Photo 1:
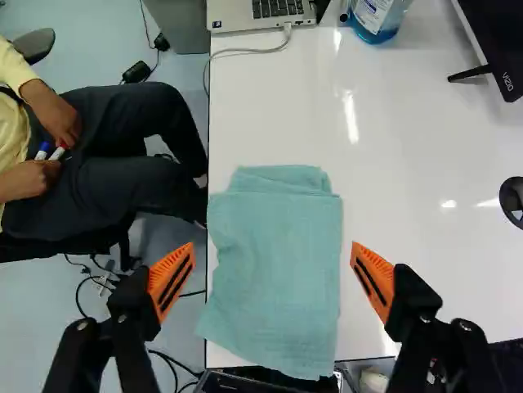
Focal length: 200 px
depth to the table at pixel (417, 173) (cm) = 31.2
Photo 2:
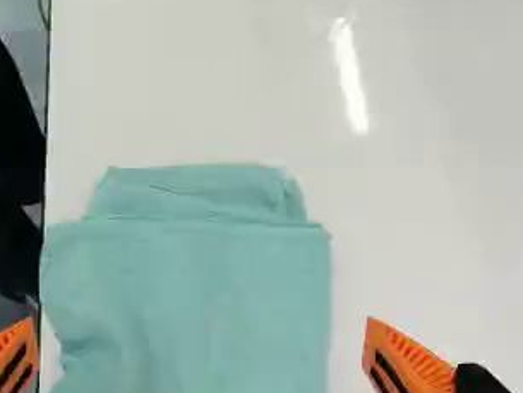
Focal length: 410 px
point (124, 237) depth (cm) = 27.6
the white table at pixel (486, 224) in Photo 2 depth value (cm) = 33.1
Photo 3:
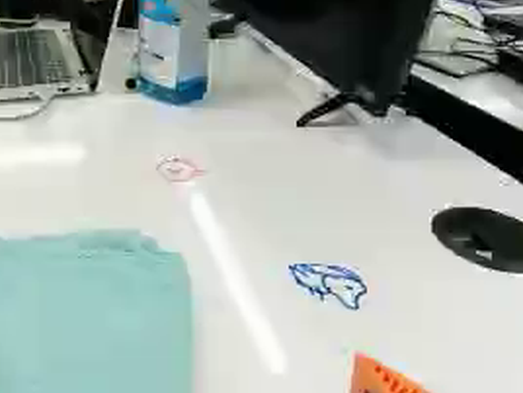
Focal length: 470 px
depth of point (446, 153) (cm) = 57.4
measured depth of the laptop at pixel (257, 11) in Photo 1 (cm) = 39.4
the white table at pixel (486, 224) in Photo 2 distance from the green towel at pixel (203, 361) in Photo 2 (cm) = 23.0
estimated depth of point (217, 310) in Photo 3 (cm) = 31.9
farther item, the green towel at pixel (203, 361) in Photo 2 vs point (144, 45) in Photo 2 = point (144, 45) in Photo 2
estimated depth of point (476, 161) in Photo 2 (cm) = 35.2
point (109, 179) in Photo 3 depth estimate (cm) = 45.0
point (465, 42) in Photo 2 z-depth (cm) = 40.1
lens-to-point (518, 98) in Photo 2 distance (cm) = 38.2
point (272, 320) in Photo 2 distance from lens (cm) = 27.0
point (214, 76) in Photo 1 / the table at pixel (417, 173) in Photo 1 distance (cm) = 39.6
